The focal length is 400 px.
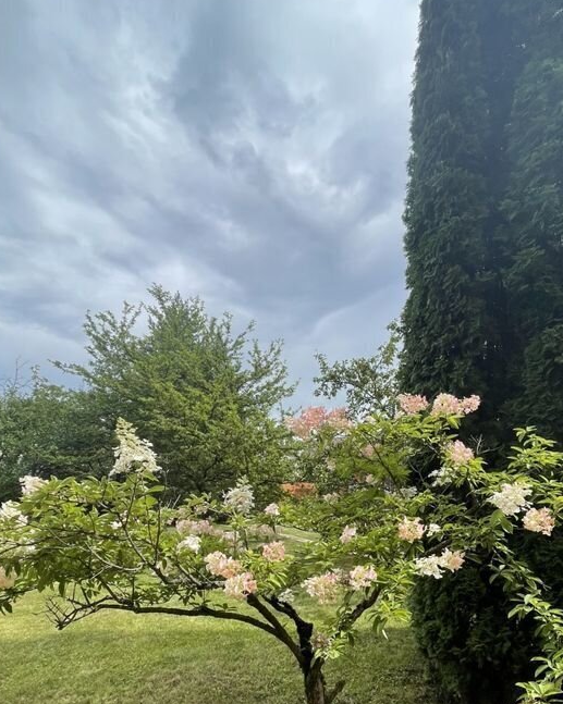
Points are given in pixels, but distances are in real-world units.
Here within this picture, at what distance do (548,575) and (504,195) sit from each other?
11.2 ft

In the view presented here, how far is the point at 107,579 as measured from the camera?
233cm

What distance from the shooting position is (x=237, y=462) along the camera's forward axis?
323 inches

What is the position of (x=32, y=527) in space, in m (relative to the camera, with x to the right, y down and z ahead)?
(-1.25, 0.90, 2.02)

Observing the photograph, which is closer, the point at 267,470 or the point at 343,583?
the point at 343,583

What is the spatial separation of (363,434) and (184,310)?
13169mm

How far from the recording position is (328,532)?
2.78 metres

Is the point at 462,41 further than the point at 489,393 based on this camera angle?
Yes

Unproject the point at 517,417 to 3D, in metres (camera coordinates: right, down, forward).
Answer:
(2.06, 0.59, 3.30)

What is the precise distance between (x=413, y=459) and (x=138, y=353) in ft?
37.5

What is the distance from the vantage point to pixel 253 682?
3347mm

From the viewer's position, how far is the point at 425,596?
10.7 ft

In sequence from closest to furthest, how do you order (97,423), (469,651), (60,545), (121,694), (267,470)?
(60,545) → (469,651) → (121,694) → (267,470) → (97,423)

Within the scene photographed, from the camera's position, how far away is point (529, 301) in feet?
11.7

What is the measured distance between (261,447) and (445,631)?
6098 mm

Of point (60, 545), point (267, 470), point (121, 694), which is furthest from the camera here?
point (267, 470)

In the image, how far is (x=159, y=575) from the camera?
222cm

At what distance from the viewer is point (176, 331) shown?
14.2 m

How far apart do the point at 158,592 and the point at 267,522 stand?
0.85 meters

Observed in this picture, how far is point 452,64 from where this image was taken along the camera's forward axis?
440 cm

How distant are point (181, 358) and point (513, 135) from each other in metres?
9.91

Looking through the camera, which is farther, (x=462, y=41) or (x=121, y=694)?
(x=462, y=41)

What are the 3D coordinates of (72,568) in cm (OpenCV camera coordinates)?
(-119, 126, 224)
